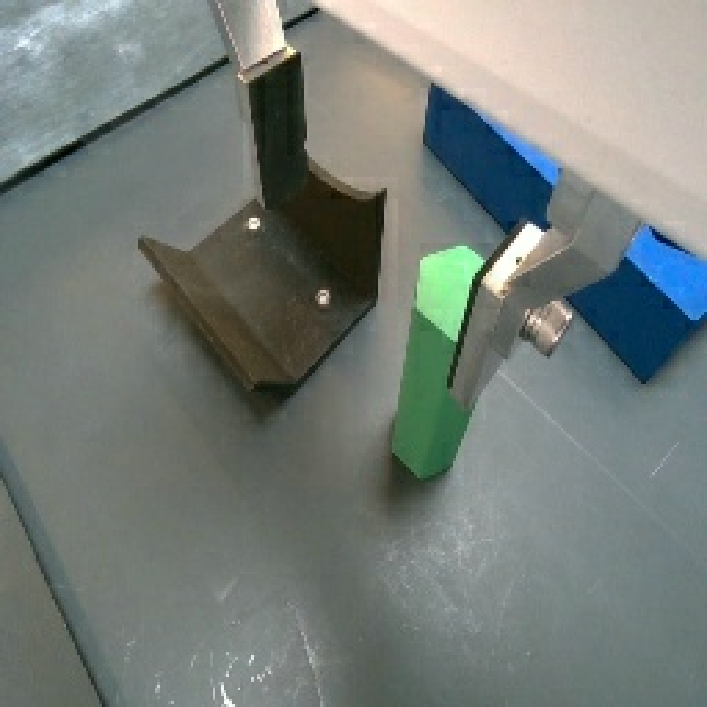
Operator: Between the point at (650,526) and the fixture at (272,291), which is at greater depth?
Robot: The fixture at (272,291).
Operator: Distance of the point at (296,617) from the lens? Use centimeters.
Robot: 21.7 centimeters.
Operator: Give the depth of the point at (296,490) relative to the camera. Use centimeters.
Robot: 24.5 centimeters.
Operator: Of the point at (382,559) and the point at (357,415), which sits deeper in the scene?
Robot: The point at (357,415).
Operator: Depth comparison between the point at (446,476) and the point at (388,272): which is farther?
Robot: The point at (388,272).
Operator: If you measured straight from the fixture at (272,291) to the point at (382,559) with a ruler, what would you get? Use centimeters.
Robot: 15.2 centimeters.
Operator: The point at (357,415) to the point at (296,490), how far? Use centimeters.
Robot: 5.1 centimeters.
